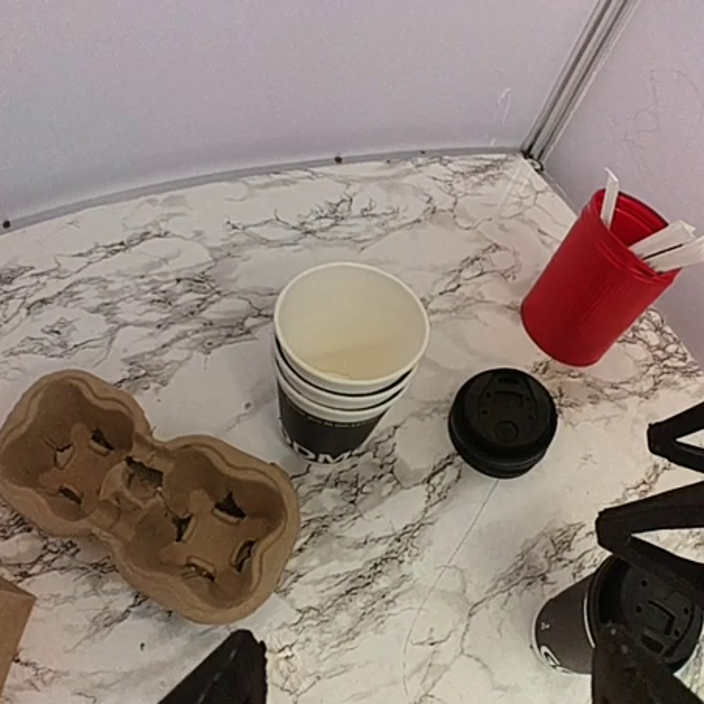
For the brown two-cup pulp carrier to end up at the black lid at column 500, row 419, does it shift right or left? Right
Judging by the photo, is the red cup left of the gripper fingertips or right of them? Right
Direction in the image for moving the brown two-cup pulp carrier to the red cup? Answer up or down. Up
